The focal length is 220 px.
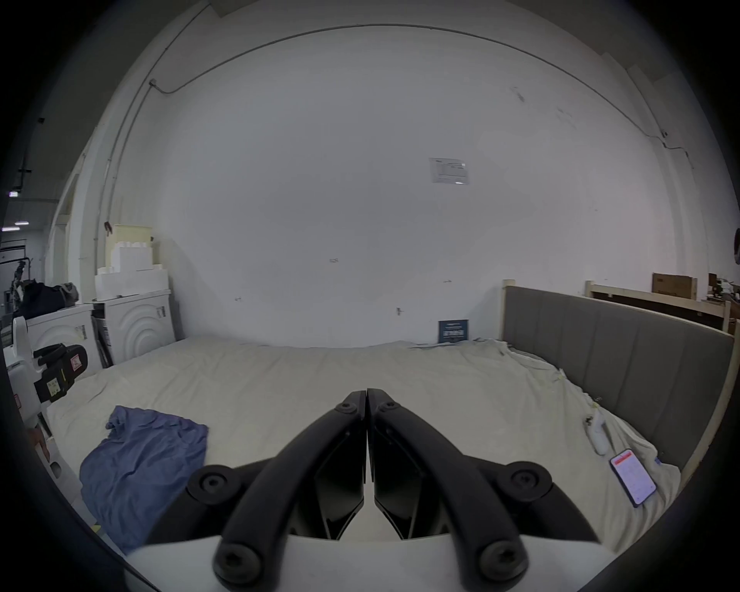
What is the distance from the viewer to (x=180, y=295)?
1.242 meters

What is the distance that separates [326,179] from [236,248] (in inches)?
27.04

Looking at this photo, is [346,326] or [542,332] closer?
[542,332]

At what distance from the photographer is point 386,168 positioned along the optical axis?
108.1 cm

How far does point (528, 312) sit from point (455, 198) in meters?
0.717

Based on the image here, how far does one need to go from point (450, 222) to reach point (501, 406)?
0.941 metres

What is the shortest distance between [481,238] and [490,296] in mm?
335

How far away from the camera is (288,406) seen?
57.6 cm

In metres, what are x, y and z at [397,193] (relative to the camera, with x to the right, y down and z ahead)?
(0.144, -0.559, 1.099)

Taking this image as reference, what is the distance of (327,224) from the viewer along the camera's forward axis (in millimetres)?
1134

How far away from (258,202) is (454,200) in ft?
3.742

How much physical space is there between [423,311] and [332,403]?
733 millimetres

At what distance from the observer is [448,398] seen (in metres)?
0.589

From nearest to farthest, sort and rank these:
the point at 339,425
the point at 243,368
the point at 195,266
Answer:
the point at 339,425 < the point at 243,368 < the point at 195,266

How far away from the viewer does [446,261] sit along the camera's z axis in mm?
1131

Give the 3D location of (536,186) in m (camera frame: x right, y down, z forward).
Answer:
(1.074, -0.712, 1.036)

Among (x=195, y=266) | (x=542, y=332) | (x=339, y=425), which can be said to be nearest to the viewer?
(x=339, y=425)

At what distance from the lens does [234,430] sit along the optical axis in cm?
43.6

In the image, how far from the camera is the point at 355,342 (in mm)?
1199

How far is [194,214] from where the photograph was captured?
1156 millimetres

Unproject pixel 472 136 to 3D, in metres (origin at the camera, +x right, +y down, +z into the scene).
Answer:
(0.632, -0.989, 1.024)

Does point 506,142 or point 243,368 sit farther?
point 506,142

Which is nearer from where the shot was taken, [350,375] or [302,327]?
[350,375]
